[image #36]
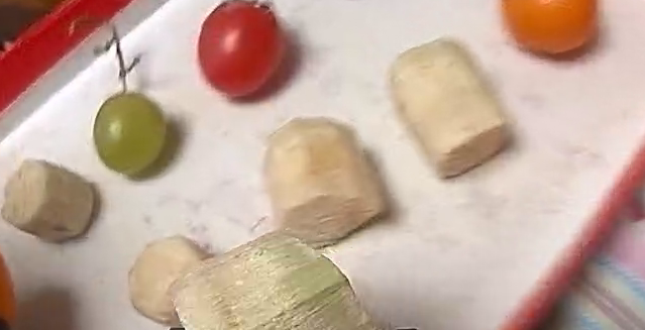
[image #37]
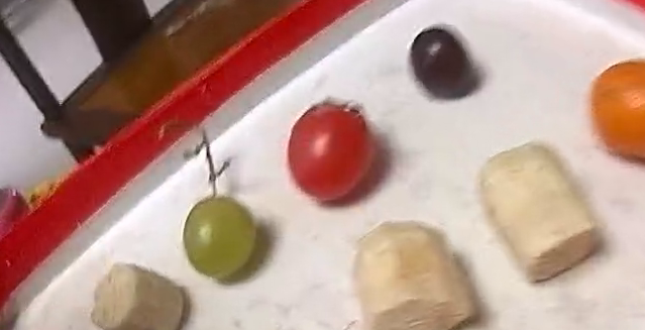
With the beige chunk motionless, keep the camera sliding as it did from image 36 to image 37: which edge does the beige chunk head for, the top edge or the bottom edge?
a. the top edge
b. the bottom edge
b. the bottom edge
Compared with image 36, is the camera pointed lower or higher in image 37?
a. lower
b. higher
b. higher
